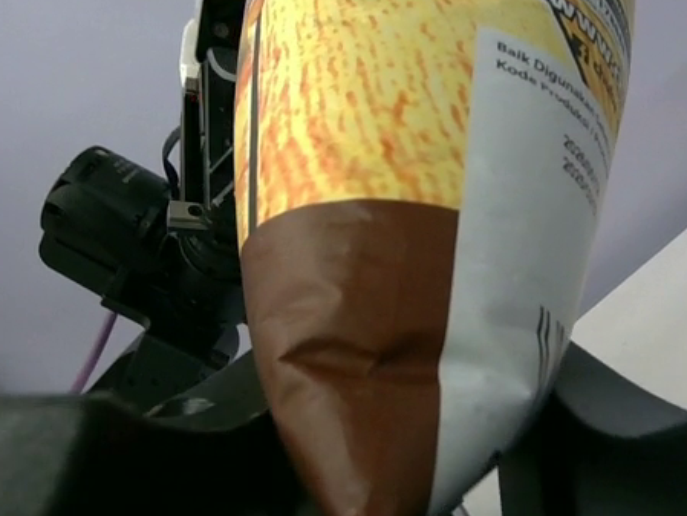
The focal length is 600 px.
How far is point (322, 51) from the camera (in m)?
0.080
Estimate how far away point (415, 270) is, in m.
0.070
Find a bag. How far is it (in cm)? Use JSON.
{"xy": [435, 57], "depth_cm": 7.7}
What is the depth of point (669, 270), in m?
0.715
